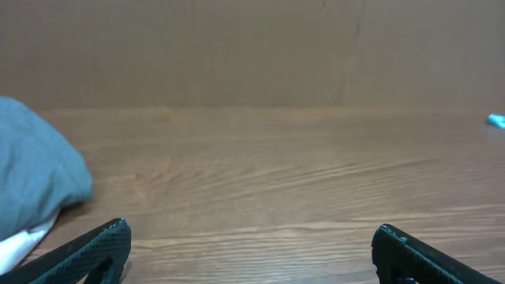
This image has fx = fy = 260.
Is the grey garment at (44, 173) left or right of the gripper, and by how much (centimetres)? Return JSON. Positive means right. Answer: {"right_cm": -23.3}
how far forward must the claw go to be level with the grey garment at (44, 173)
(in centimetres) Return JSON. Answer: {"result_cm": 16.7}
